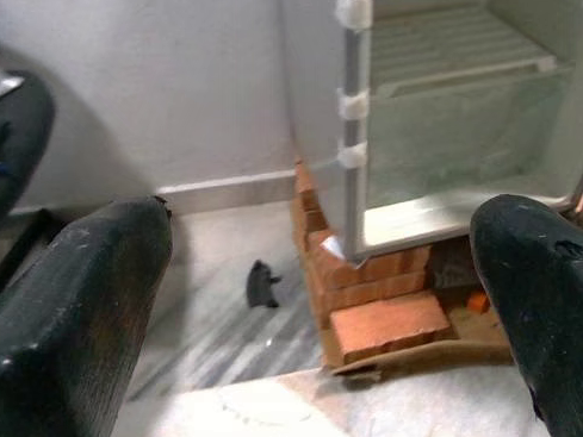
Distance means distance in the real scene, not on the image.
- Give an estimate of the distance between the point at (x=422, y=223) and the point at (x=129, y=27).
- 68.0 centimeters.
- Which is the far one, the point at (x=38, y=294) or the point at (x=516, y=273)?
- The point at (x=516, y=273).
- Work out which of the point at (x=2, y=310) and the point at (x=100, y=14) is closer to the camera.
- The point at (x=2, y=310).
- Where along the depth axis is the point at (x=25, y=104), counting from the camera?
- 81.9 centimeters.
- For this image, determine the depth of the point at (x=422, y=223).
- 85.4 centimeters.
